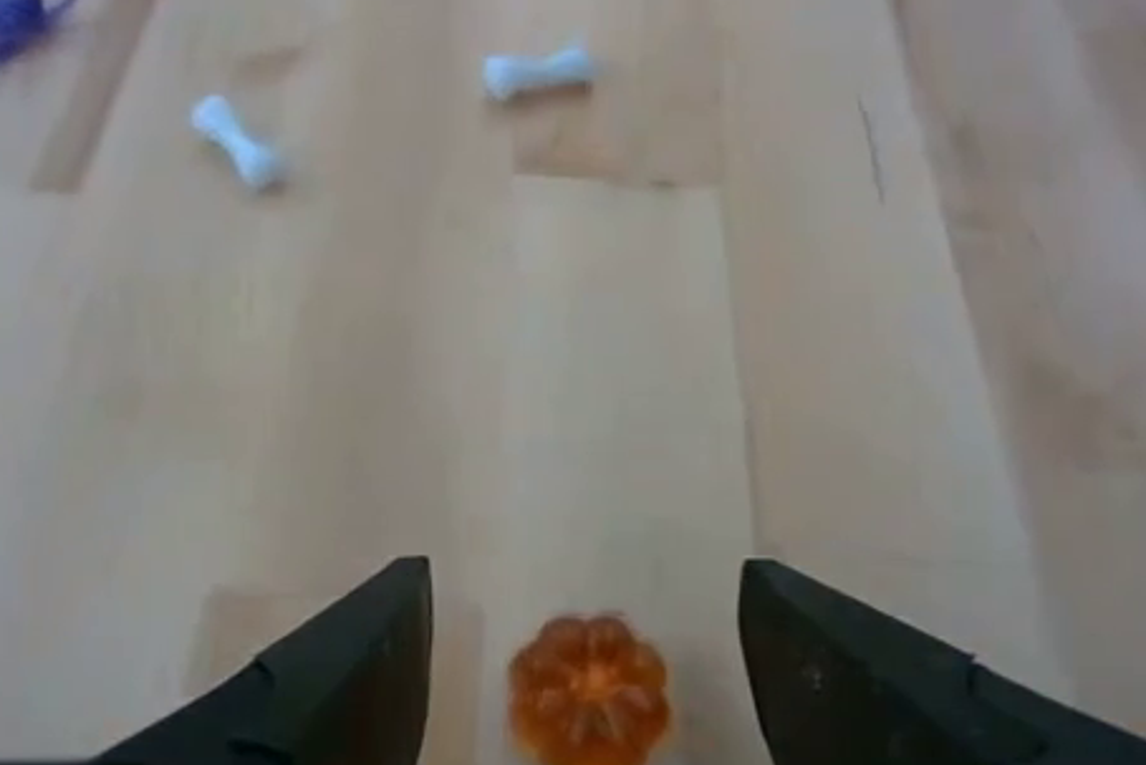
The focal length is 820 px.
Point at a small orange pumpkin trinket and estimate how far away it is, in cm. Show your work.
Position in the image: (589, 672)
Endpoints: (513, 699), (665, 699)
Size in pixels = 665 - 513 = 152 px
Actual size ≈ 2.1 cm
Distance = focal length × actual size / size in pixels = 820 × 2.1 / 152 = 11.3 cm
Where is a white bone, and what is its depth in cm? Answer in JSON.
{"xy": [258, 162], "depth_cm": 16.7}
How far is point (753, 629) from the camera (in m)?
0.100
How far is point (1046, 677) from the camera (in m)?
0.125
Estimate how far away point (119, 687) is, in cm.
12.0
